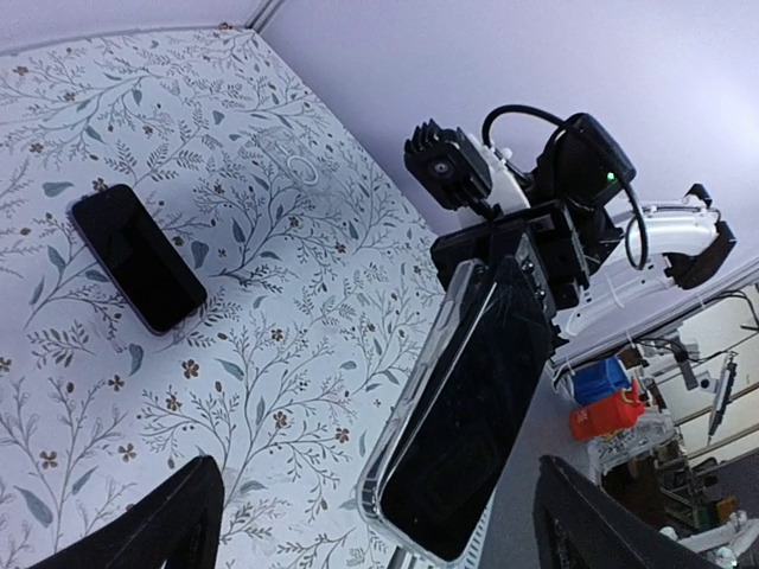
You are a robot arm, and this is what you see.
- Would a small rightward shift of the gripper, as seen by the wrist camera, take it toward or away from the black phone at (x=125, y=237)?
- away from
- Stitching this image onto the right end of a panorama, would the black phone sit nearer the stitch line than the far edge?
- yes
